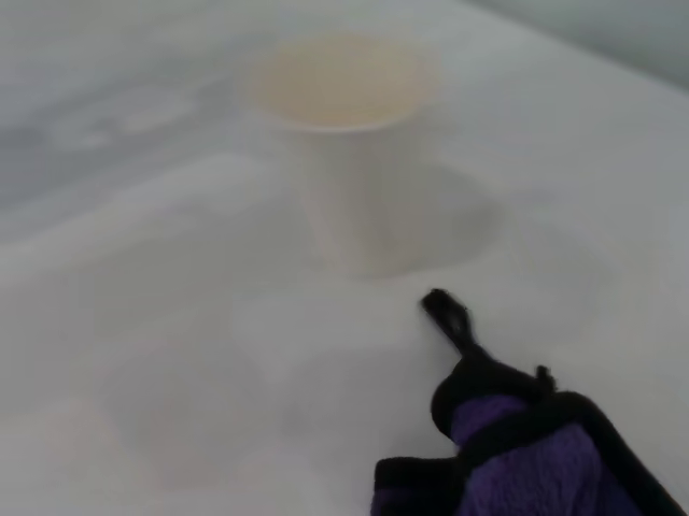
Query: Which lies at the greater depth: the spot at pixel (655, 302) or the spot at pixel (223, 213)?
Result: spot at pixel (223, 213)
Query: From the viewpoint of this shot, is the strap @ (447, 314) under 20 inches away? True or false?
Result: true
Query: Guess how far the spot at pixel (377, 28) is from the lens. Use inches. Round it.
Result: 19
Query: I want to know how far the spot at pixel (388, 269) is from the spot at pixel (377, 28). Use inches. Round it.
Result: 10
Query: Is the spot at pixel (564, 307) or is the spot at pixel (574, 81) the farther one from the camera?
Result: spot at pixel (574, 81)
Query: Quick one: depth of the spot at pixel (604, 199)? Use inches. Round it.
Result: 13
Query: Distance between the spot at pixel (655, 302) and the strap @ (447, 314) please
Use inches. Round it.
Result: 4
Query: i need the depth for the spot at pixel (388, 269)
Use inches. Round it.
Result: 12
